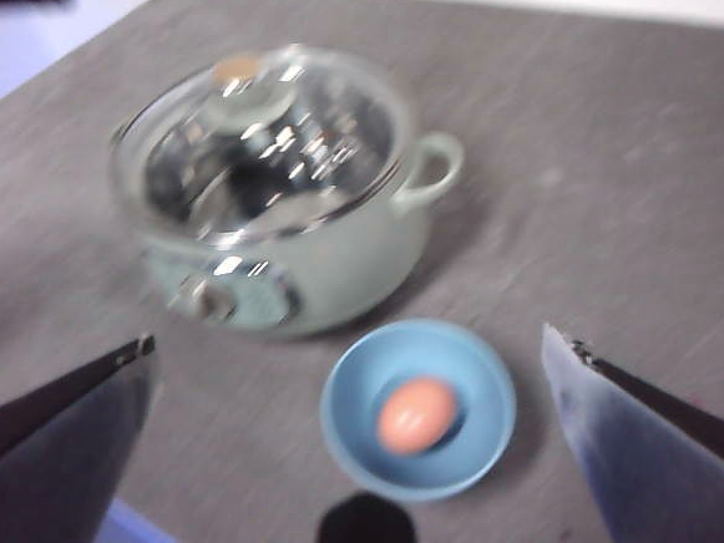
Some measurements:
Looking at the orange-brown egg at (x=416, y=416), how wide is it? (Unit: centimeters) 5.8 centimeters, roughly.
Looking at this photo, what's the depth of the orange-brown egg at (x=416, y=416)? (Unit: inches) Estimated at 14.6 inches.
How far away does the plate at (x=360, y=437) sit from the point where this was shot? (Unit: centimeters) It's about 38.3 centimeters away.
